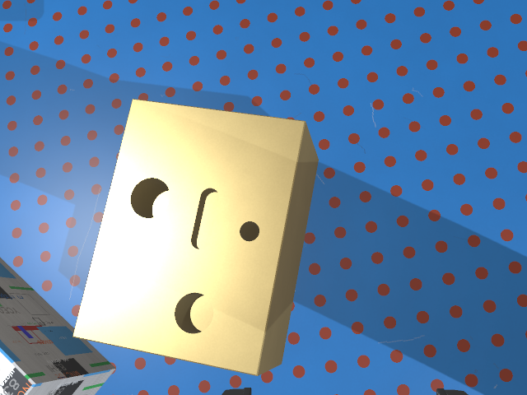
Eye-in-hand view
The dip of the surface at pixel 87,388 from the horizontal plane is 90°.
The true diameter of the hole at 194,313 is 1.7 cm.
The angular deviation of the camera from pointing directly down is 17°.
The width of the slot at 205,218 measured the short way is 0.9 cm.
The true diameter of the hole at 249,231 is 0.9 cm.
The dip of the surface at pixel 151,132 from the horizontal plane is 0°.
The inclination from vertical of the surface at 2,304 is 0°.
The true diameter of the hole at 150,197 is 1.9 cm.
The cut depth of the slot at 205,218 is 0.8 cm.
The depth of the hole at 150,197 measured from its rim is 2.6 cm.
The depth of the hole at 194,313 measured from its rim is 2.1 cm.
